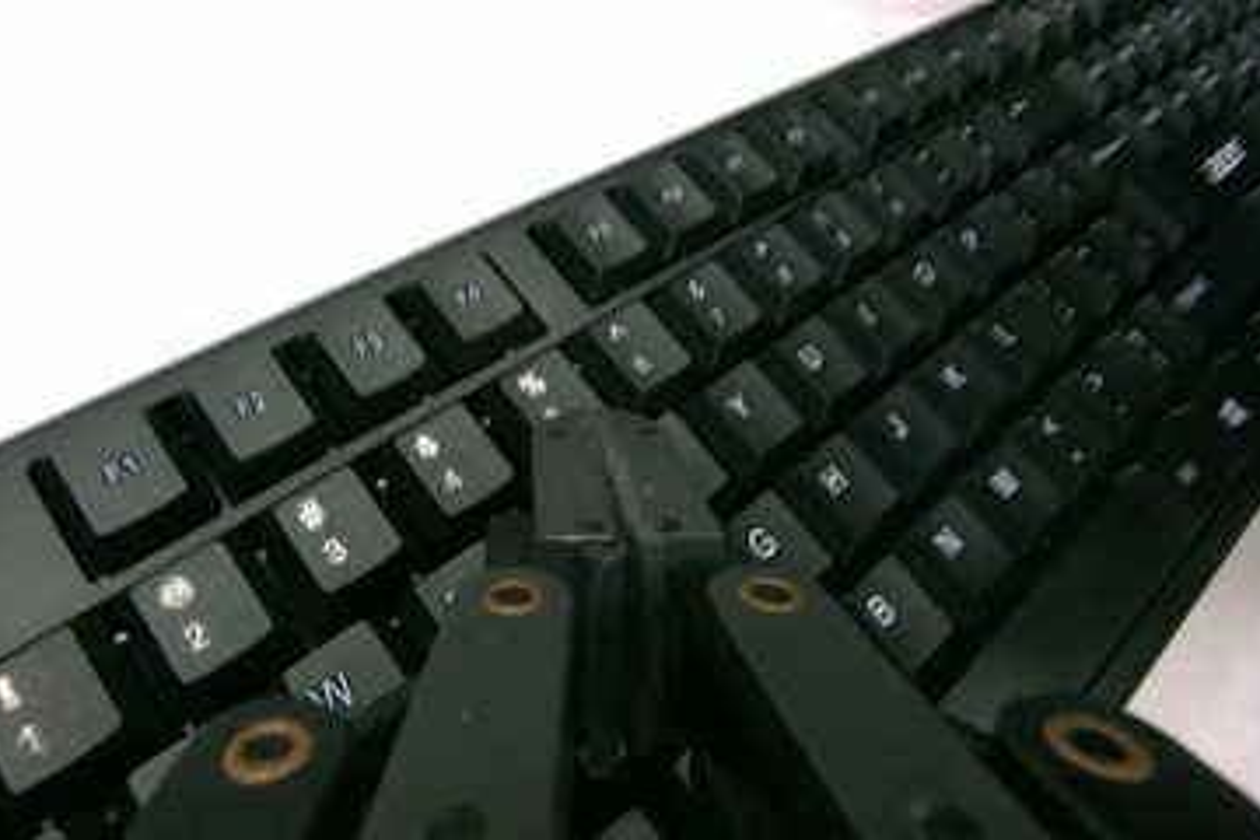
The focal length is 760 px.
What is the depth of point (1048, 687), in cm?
11.4
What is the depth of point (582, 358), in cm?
12.3
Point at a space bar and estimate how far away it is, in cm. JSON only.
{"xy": [1044, 656], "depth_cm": 11.6}
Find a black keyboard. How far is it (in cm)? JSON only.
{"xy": [911, 288], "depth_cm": 14.6}
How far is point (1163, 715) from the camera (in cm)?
13.7
